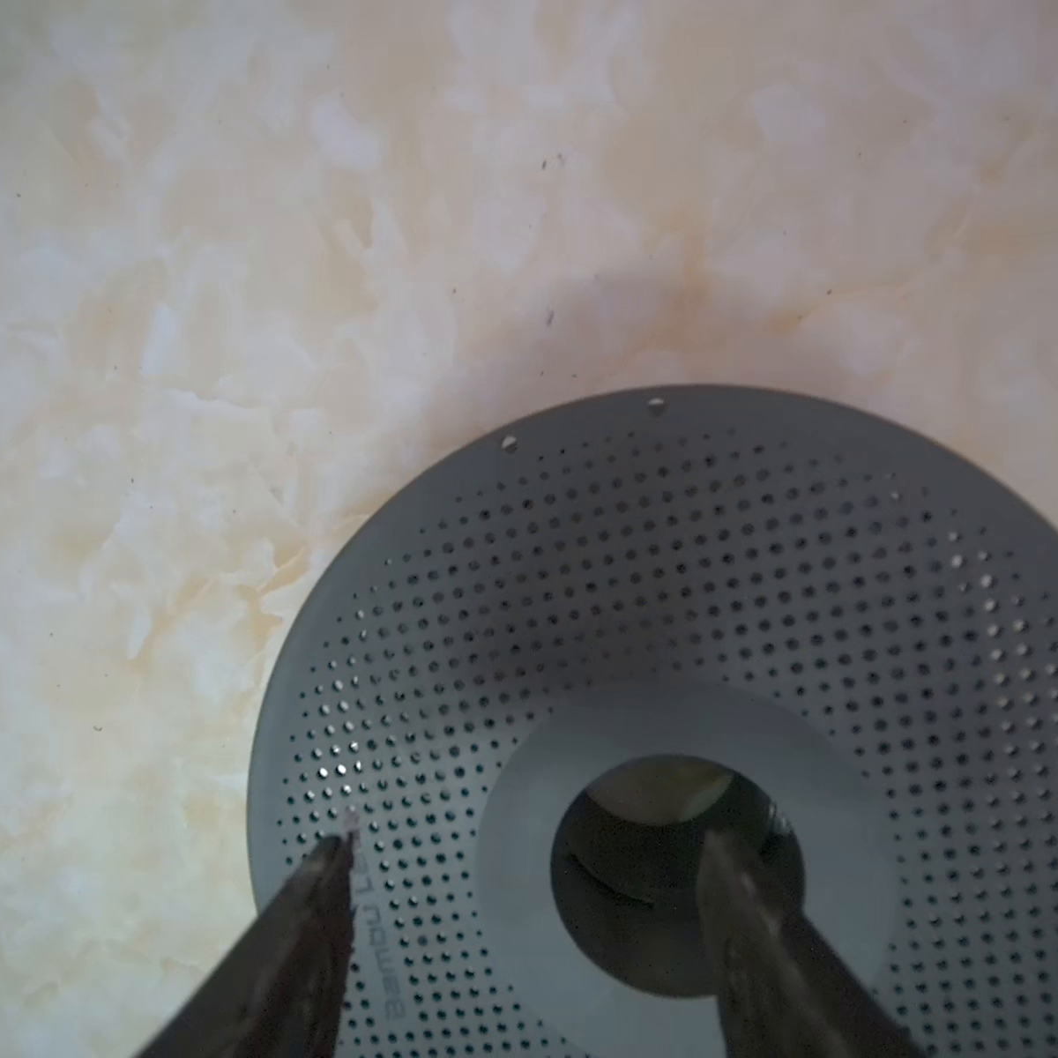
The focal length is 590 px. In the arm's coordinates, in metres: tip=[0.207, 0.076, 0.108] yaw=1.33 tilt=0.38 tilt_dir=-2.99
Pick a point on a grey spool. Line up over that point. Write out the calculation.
Grey spool: pixel (782, 566)
Where the gripper would land: (542, 758)
Offset right in the image ≈ 0.048 m
Offset up in the image ≈ 0.041 m
Image right, in the arm's axes = (cos(yaw), sin(yaw)) = (cos(1.33), sin(1.33)) = (0.238, 0.971)
Image up, in the arm's axes = (-sin(yaw), cos(yaw)) = (-0.971, 0.238)
Move = offset right · image right + offset up · image up = 0.048 · (0.238, 0.971) + 0.041 · (-0.971, 0.238) = (-0.028, 0.056) m
New position = tip + move = (0.207, 0.076) + (-0.028, 0.056) = (0.179, 0.132) m
Length of the move = √((-0.028)² + 0.056²) = 0.063 m
Lined up before moving (within 0.02 m)? 0.063 ≥ 0.02, so no
